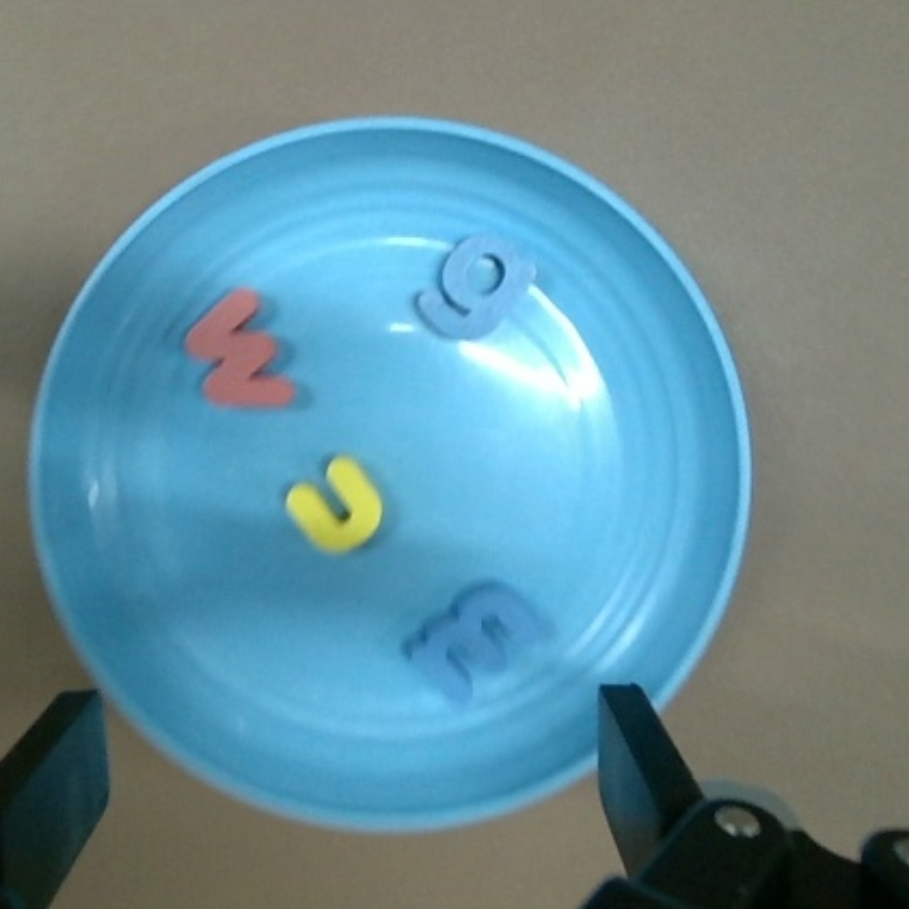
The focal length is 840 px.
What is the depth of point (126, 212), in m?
0.243
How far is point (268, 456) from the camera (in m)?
0.246
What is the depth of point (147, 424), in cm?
24.2
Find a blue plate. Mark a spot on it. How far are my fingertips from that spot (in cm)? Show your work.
Where the fingertips would meet: pixel (353, 698), depth ≈ 16.4 cm
Blue plate: pixel (525, 385), depth ≈ 24.5 cm
Forward = object depth - fingertip depth = 24.5 - 16.4 = 8.1 cm
Right of the fingertips ≈ 4.5 cm
Down from the fingertips ≈ -6.2 cm
Straight-line distance = sqrt(forward^2 + right^2 + down^2) = sqrt(8.1^2 + 4.5^2 + (-6.2)^2) = 11.1 cm
